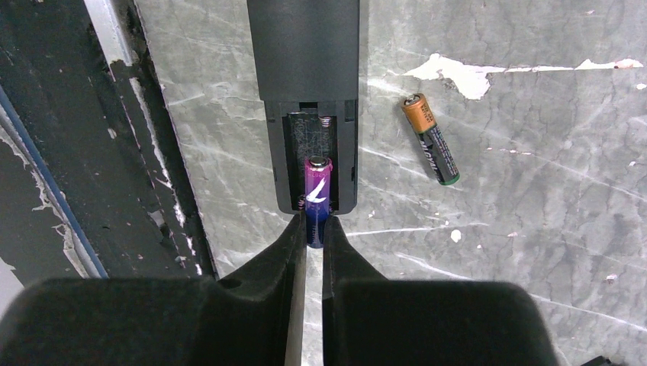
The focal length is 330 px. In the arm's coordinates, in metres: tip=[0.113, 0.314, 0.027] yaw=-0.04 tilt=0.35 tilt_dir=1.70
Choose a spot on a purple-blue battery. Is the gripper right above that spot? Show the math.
Purple-blue battery: at (317, 163)
Going straight down, the gripper lands at: (320, 201)
Offset right in the picture ~ 0.002 m
Offset up in the picture ~ 0.033 m
Picture right, in the arm's axes = (cos(yaw), sin(yaw)) = (cos(-0.04), sin(-0.04)) = (0.999, -0.040)
Picture up, in the arm's axes = (-sin(yaw), cos(yaw)) = (0.040, 0.999)
Move = offset right * picture right + offset up * picture up = 0.002 * (0.999, -0.040) + 0.033 * (0.040, 0.999) = (0.003, 0.033) m
New position = tip + move = (0.113, 0.314) + (0.003, 0.033) = (0.116, 0.347) m
Length of the move = sqrt(0.003**2 + 0.033**2) = 0.033 m
Lined up (within 0.02 m)? 0.033 >= 0.02, so no
